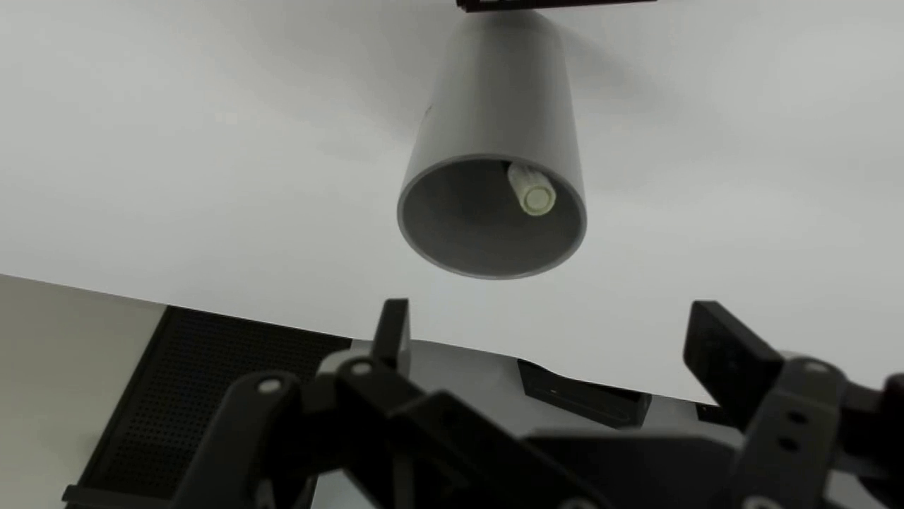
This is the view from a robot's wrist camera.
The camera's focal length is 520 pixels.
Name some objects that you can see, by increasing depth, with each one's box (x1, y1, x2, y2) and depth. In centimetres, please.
1. gray cup: [398, 11, 586, 279], 22.7 cm
2. black plastic part: [518, 359, 652, 428], 83.6 cm
3. black perforated panel: [79, 308, 351, 499], 85.4 cm

